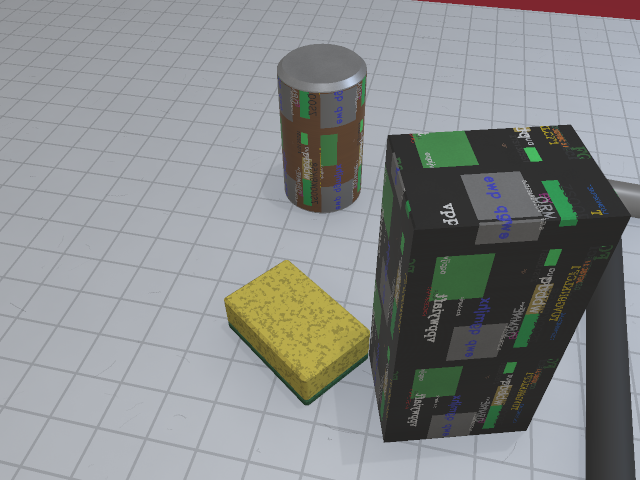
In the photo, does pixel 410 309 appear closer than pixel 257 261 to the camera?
Yes

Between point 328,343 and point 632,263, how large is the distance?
0.832 feet

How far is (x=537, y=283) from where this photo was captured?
0.860 feet

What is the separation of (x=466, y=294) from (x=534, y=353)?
0.220 feet

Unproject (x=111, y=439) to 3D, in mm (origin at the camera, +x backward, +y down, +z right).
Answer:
(-362, 120, -126)

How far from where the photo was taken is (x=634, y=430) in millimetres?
363

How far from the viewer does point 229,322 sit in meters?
0.416

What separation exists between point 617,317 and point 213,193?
32.8 cm

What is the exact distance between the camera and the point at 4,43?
719 mm

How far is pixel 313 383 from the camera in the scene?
363 mm

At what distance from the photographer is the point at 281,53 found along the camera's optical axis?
69.6 centimetres

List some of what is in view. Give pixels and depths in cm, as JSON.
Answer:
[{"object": "sponge", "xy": [297, 330], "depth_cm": 37.9}, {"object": "box", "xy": [483, 274], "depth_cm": 25.5}]

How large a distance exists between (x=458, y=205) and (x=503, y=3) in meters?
2.599

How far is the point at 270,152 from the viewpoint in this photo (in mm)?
562

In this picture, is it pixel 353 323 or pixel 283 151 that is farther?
pixel 283 151

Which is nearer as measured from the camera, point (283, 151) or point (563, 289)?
point (563, 289)

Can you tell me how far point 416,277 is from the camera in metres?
0.252

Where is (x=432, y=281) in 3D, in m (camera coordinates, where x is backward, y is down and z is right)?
(-0.255, 0.018, 0.048)
